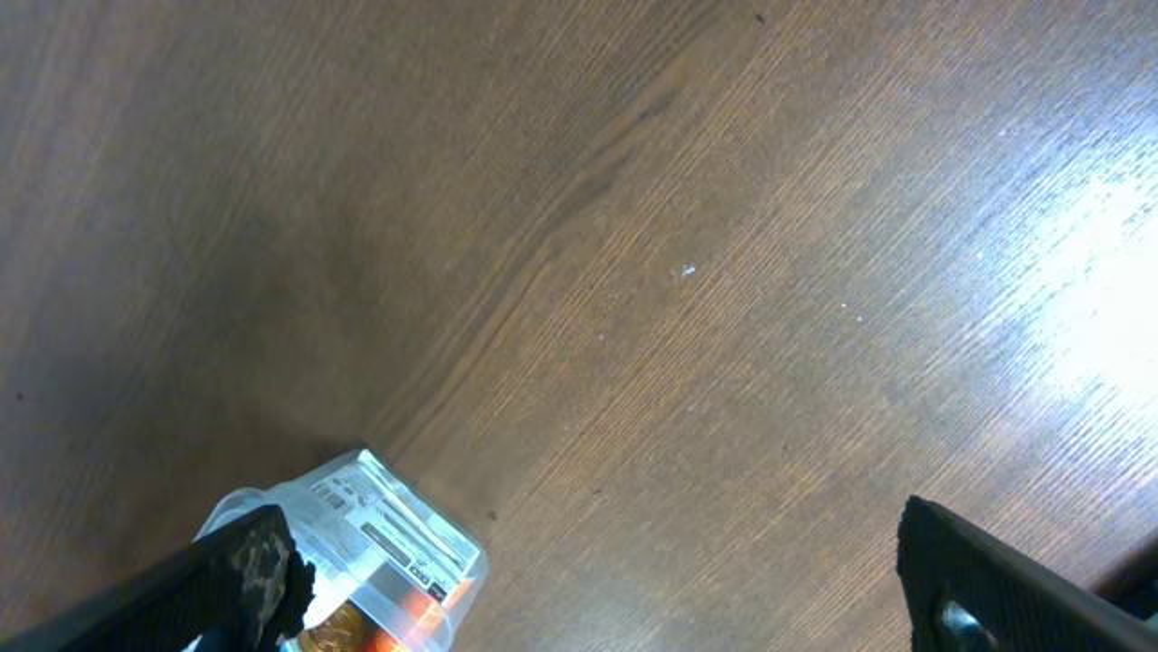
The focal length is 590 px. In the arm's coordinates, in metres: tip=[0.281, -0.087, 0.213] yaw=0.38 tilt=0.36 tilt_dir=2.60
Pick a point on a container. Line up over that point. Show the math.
Container: at (400, 562)
Going straight down, the gripper lands at: (667, 331)
Gap right in the picture ≈ -0.128 m
Gap up in the picture ≈ -0.118 m
Picture right, in the arm's axes = (cos(yaw), sin(yaw)) = (cos(0.38), sin(0.38)) = (0.929, 0.371)
Picture up, in the arm's axes = (-sin(yaw), cos(yaw)) = (-0.371, 0.929)
Move = gap right × picture right + gap up × picture up = -0.128 × (0.929, 0.371) + (-0.118) × (-0.371, 0.929) = (-0.075, -0.157) m
New position = tip + move = (0.281, -0.087) + (-0.075, -0.157) = (0.206, -0.244) m
Distance to move = √((-0.075)² + (-0.157)²) = 0.174 m
Lined up before moving (within 0.02 m)? 0.174 ≥ 0.02, so no
